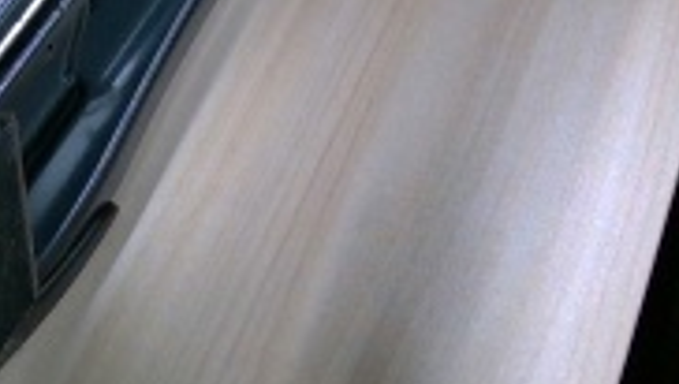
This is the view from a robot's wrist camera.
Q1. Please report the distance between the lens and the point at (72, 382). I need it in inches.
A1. 7 in

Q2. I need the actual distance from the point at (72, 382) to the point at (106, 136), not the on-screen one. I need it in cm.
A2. 5 cm

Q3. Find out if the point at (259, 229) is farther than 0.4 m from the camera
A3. no

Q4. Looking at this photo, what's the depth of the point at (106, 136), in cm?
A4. 17 cm

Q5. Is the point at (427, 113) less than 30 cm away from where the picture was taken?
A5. yes

